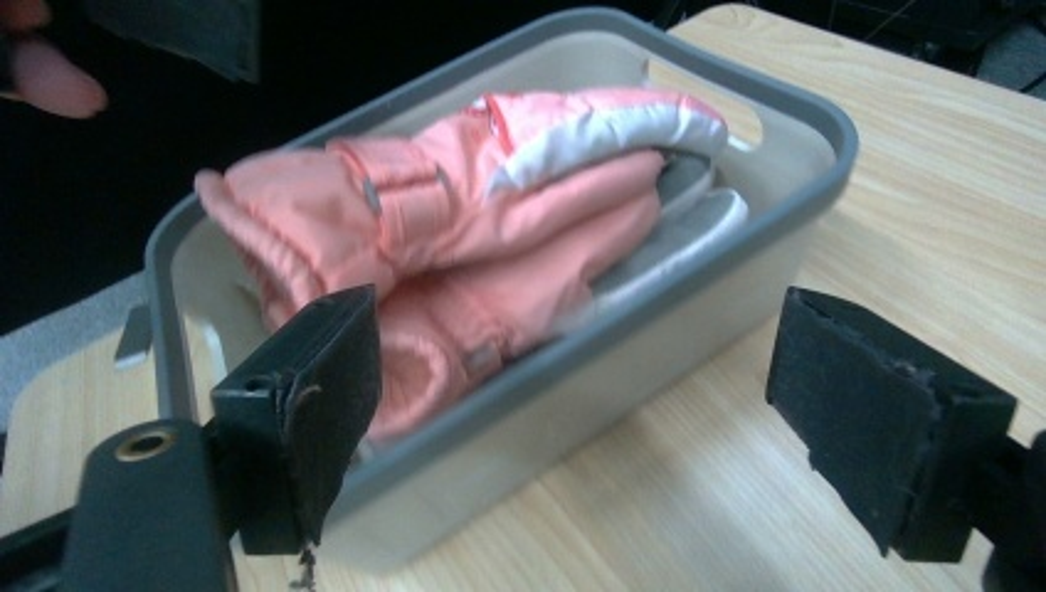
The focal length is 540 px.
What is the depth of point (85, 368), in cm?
32.8
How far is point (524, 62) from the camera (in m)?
0.307
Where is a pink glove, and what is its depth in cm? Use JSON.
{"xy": [371, 210], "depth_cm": 16.6}
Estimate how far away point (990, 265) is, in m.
0.248
